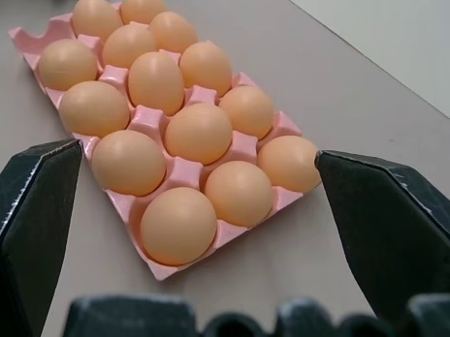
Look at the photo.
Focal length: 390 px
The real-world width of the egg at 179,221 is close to 43mm.
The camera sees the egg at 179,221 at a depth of 198mm.
